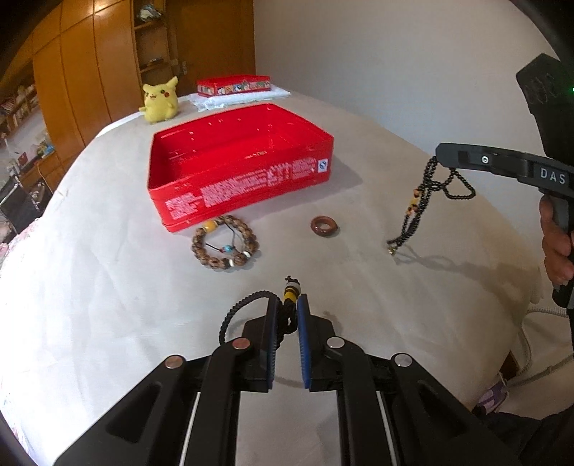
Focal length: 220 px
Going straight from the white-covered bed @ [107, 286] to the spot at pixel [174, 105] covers 66.5 centimetres.
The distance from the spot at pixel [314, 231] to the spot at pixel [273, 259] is 5.7 centimetres.
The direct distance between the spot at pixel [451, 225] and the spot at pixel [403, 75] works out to 101.9 centimetres.
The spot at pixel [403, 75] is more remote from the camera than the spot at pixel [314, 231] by 50.4 centimetres.
